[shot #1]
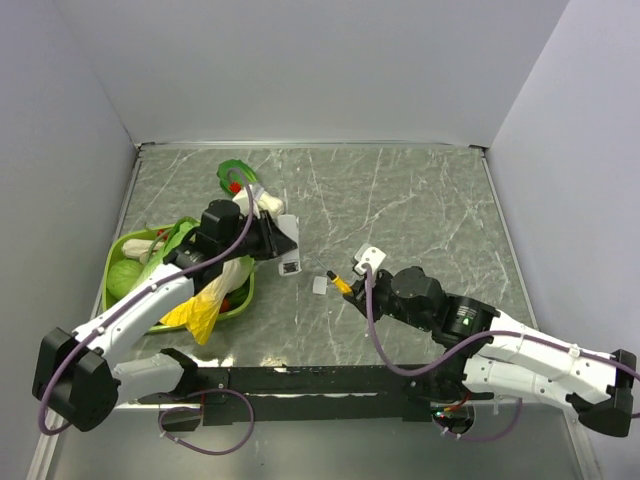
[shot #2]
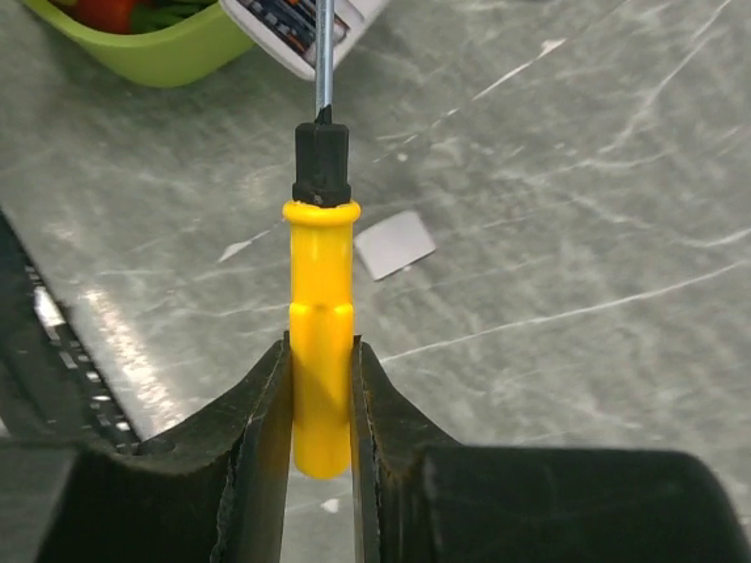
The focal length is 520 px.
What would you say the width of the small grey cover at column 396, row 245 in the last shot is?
Roughly 35mm
